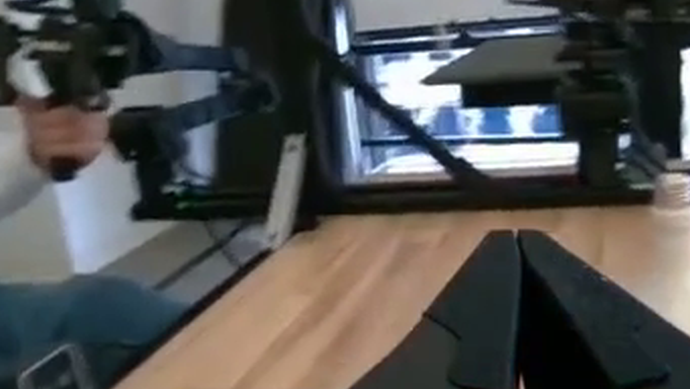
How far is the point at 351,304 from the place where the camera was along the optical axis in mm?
604

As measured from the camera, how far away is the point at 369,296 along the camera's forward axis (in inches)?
24.24

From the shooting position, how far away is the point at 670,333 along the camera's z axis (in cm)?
6.7

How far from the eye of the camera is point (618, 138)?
28.04 inches

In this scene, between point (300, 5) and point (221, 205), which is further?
point (221, 205)

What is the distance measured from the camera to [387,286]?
0.628 meters

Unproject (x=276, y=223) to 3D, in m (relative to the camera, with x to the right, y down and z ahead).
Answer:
(-0.076, 0.033, 0.794)

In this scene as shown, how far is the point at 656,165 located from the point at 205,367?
0.560m

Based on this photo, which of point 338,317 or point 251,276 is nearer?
point 338,317

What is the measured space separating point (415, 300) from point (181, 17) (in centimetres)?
301.6

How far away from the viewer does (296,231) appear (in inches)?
32.17

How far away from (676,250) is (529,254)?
0.390 m

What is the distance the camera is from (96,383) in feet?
1.770

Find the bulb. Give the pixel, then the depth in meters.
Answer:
[684, 278], 0.425 meters

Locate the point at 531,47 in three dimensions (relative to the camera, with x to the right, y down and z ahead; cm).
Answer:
(37.2, -29.2, 125.7)

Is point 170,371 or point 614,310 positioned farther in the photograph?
point 170,371

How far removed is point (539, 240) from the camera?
97 millimetres

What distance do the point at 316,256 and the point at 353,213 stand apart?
13.3 centimetres
